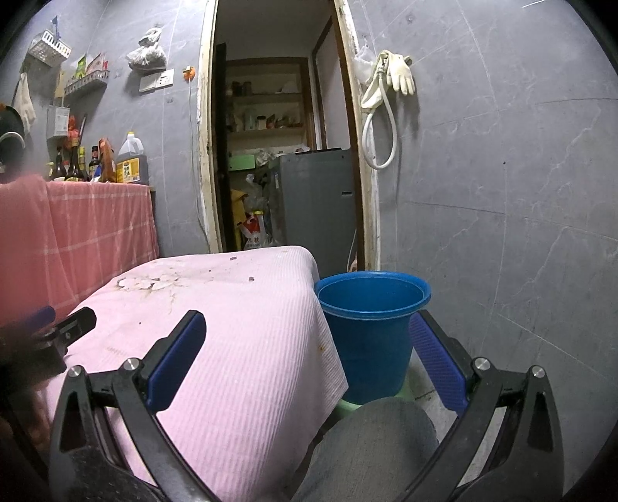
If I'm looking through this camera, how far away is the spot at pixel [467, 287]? Approximately 651 mm.
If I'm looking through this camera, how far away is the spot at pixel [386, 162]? Approximately 921 mm.
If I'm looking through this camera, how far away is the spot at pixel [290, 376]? Approximately 201 mm.
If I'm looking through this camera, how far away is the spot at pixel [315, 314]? Approximately 314 mm.
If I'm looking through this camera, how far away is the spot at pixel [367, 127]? Approximately 833 mm.
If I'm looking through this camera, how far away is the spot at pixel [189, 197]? Approximately 872 mm.
